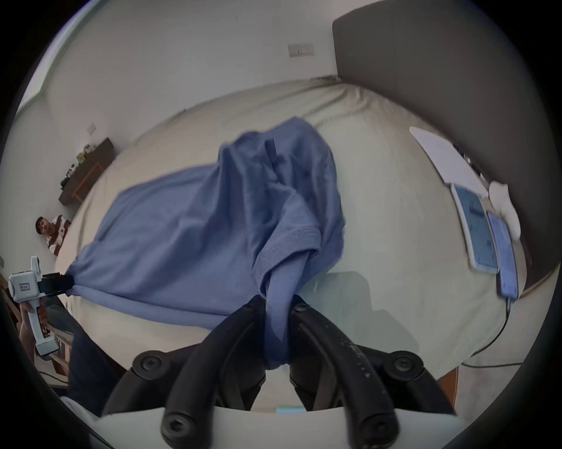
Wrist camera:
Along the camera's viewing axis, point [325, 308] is 15cm out.
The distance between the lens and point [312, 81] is 79cm.
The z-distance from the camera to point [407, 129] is 31cm.
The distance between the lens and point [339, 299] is 15cm.
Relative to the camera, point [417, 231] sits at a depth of 16cm.
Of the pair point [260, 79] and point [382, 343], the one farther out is point [260, 79].
